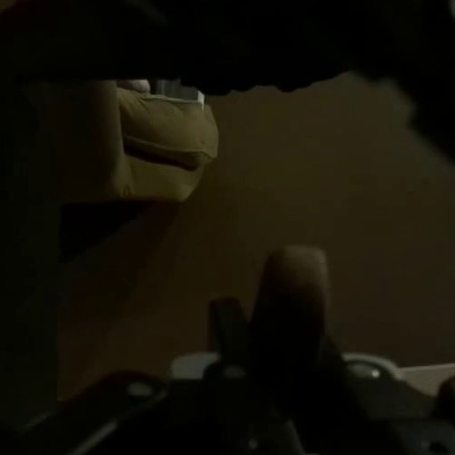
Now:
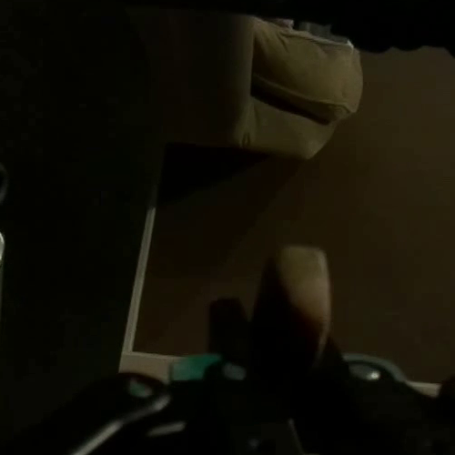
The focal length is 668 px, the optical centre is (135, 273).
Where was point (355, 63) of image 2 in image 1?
[207, 115]
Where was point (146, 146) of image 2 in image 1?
[54, 189]
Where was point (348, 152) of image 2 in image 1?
[216, 192]
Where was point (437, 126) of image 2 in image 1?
[285, 160]
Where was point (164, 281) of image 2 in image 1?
[75, 331]
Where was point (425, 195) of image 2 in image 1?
[286, 218]
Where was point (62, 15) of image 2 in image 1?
out of view
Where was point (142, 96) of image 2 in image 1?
[45, 152]
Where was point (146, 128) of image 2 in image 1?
[51, 176]
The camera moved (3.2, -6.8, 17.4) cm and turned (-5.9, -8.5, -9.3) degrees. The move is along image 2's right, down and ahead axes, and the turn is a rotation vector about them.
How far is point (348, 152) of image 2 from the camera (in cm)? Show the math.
Same point in image 1: (216, 192)
Lens distortion: small
Corrected for the turn = (216, 192) rotated by (5.9, 8.5, 9.3) degrees = (340, 141)
Parallax in y = 141 - 152 = -11 px
Pixels from centre = 141 - 273 = -132 px
Depth = (focal length × move down - pixels from centre × move ahead) / parallax = (668 × (-6.8) - (-132) × 17.4) / (-11) = (-4542.4 - (-2296.8)) / (-11) = -2245.6 / (-11) = 204.1 cm
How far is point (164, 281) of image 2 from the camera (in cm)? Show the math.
Same point in image 1: (75, 331)
Lens distortion: small
Corrected for the turn = (75, 331) rotated by (5.9, 8.5, 9.3) degrees = (171, 260)
Parallax in y = 260 - 281 = -21 px
Pixels from centre = 260 - 273 = -13 px
Depth = (focal length × move down - pixels from centre × move ahead) / parallax = (668 × (-6.8) - (-13) × 17.4) / (-21) = (-4542.4 - (-226.2)) / (-21) = -4316.2 / (-21) = 205.5 cm
